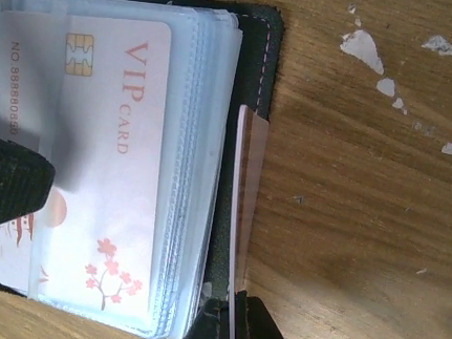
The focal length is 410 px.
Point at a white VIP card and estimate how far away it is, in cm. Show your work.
Pixel: (84, 79)
Opposite edges: (64, 303), (86, 17)
Size in pixels = sqrt((86 - 64)^2 + (303 - 17)^2) = 287 px
Real size ≈ 8.6 cm
Distance = focal length * real size / size in pixels = 410 * 8.6 / 287 = 12.3 cm
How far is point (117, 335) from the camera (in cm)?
14.1
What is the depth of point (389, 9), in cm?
10.6
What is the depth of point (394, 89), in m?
0.11
